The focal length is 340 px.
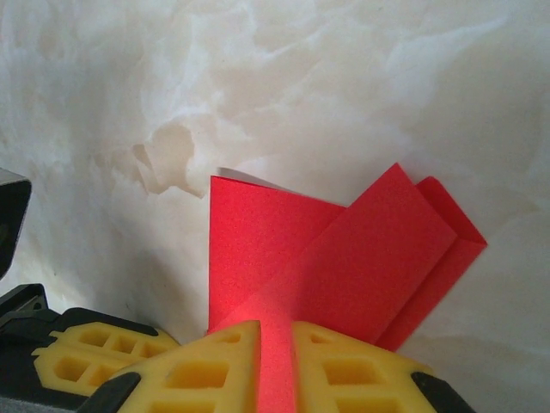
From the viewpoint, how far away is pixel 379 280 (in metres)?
0.082

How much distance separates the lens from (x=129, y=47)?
0.133 m

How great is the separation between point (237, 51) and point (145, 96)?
5.1 cm

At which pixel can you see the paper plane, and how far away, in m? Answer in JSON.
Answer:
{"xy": [344, 249], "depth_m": 0.087}

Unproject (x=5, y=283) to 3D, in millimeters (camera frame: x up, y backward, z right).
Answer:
(-68, -311, -251)

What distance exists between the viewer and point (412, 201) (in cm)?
7.4

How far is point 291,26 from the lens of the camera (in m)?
0.088

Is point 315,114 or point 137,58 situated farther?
point 137,58

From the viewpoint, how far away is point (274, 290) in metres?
0.104

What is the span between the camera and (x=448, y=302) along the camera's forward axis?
0.247ft

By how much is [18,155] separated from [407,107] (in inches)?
10.37

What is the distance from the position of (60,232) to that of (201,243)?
13.6cm

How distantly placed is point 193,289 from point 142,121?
70 millimetres

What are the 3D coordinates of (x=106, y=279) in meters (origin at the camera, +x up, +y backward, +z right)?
(-0.037, -0.179, -0.090)

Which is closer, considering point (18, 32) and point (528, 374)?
point (528, 374)

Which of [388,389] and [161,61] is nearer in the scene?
[388,389]

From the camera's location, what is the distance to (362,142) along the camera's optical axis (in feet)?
0.267

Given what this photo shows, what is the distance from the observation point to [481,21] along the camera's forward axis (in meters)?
0.063
